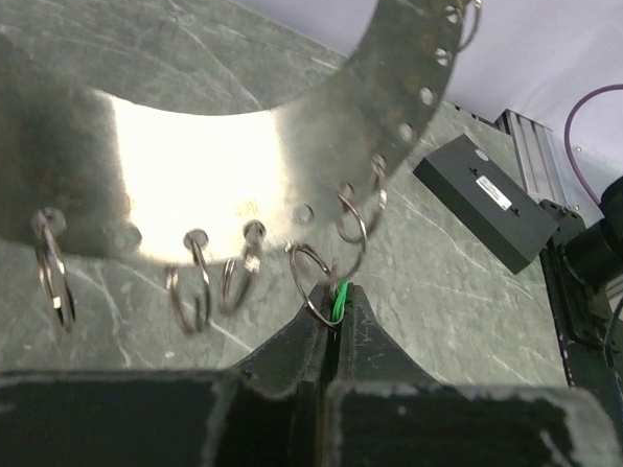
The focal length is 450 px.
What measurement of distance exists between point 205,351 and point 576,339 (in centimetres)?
36.2

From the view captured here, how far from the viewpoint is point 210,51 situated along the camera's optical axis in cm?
48.7

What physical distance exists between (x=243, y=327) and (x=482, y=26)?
1.687 ft

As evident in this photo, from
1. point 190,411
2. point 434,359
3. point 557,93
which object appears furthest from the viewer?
point 557,93

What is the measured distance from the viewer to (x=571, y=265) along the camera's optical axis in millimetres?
477

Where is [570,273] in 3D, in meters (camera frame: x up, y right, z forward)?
(-0.045, 0.291, 0.476)

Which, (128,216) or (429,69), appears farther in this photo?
(429,69)

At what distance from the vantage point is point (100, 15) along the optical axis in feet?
1.499

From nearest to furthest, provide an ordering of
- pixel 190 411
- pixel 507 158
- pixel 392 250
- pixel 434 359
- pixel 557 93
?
pixel 190 411 < pixel 434 359 < pixel 392 250 < pixel 507 158 < pixel 557 93

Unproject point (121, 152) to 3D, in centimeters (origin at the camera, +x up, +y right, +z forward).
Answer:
(1.3, -2.9, 7.4)

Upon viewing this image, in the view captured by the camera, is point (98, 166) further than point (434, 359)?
No

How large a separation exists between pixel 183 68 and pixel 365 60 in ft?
1.320

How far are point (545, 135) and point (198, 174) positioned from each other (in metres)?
0.724

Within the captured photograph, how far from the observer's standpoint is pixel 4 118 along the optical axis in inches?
2.60

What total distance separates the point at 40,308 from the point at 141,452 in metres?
0.296

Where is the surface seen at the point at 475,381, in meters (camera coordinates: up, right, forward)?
(-0.125, 0.138, 0.364)

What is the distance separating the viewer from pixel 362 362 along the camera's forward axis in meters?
0.081

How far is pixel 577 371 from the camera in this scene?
41.0 cm

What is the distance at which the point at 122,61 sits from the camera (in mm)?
432

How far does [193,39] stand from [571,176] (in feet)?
1.772

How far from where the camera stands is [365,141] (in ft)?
0.318

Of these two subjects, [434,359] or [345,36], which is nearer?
[434,359]

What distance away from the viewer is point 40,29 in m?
0.418
